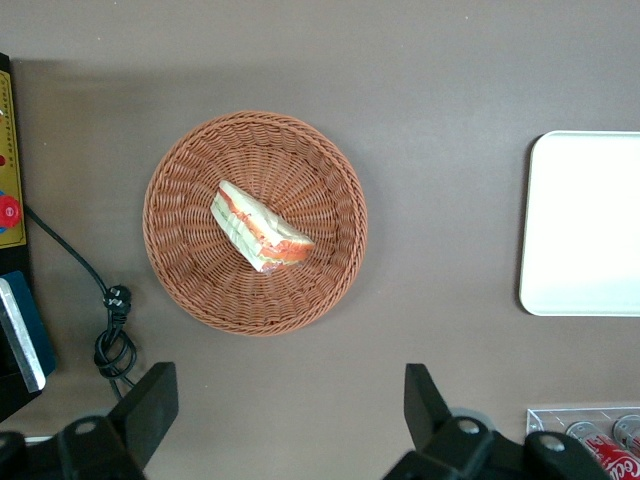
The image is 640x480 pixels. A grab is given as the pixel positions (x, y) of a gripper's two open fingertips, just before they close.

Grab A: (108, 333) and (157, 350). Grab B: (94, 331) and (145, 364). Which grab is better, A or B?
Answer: B

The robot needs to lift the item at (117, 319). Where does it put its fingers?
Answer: [[92, 338], [145, 350]]

